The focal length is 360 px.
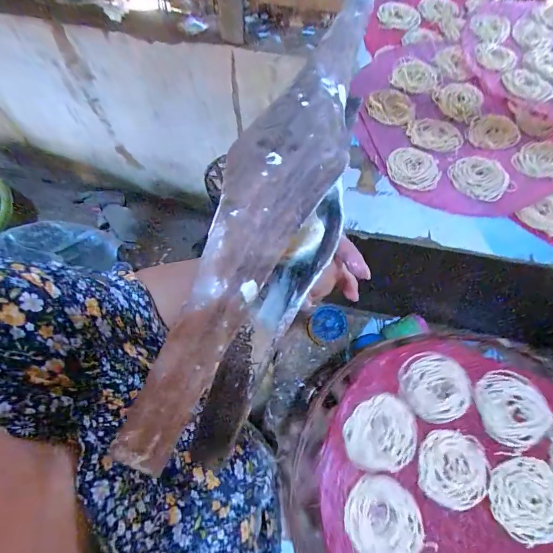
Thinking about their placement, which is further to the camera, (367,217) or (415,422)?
(367,217)

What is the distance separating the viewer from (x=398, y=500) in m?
0.355

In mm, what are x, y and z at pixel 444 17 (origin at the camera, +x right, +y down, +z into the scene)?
(299, -458, 665)

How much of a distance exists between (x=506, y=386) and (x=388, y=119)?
15.87 inches

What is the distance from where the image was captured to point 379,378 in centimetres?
40.8

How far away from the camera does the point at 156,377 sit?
14.2 centimetres

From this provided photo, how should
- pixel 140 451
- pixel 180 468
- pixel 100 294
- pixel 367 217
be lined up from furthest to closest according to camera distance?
pixel 367 217
pixel 100 294
pixel 180 468
pixel 140 451

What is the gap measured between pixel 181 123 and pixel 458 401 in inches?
49.08

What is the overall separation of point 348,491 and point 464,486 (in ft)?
0.398

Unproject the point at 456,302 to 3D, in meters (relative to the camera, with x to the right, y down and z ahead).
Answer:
(0.248, 0.037, 0.494)

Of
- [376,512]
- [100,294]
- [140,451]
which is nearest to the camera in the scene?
[140,451]

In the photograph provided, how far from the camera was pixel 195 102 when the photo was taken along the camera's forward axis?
1.199 metres

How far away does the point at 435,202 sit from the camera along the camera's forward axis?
493mm

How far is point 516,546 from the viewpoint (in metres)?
0.343

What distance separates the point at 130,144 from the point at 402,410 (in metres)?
1.427

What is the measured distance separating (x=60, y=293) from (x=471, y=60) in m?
0.696

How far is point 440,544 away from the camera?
34.2 centimetres

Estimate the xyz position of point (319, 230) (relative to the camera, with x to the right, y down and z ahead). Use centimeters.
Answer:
(2.9, -3.1, 24.7)

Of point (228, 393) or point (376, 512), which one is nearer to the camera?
point (228, 393)

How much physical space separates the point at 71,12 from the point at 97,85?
0.671 ft

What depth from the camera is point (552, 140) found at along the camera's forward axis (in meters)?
0.533

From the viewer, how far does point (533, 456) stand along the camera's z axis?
378 mm

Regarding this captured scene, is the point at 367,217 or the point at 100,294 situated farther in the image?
the point at 367,217
